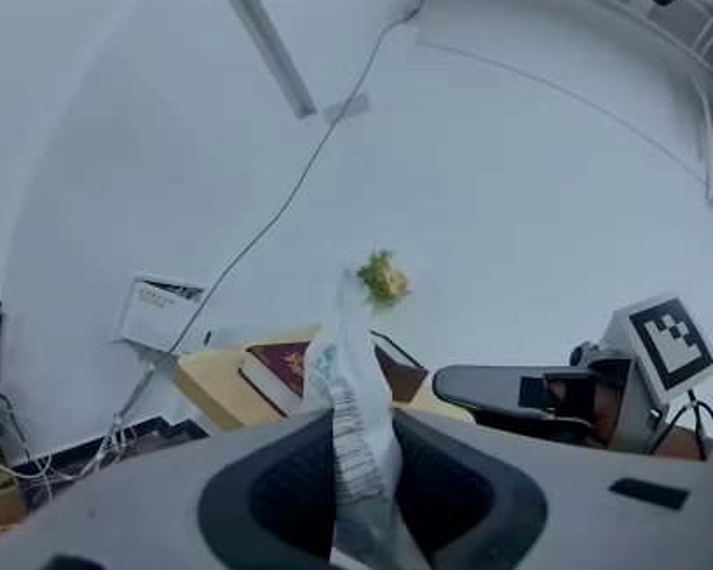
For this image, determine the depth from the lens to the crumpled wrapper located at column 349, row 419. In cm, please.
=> about 8.9 cm
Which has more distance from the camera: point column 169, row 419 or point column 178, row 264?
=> point column 169, row 419
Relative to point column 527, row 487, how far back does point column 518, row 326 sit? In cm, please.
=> about 73.7 cm
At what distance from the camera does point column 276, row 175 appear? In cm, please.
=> about 97.3 cm
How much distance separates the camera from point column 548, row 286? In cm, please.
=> about 77.3 cm
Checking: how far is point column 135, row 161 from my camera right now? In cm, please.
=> about 48.0 cm
